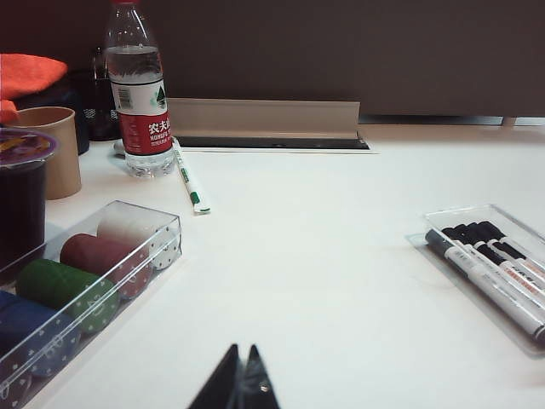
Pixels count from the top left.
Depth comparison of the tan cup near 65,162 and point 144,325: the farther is the tan cup near 65,162.
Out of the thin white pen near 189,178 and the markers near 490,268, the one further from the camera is the thin white pen.
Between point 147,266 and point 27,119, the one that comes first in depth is point 147,266.
